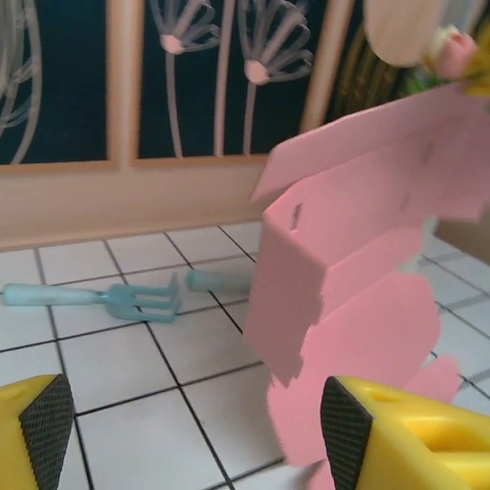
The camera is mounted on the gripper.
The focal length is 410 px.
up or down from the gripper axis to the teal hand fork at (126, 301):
Down
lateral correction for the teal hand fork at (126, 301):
Left
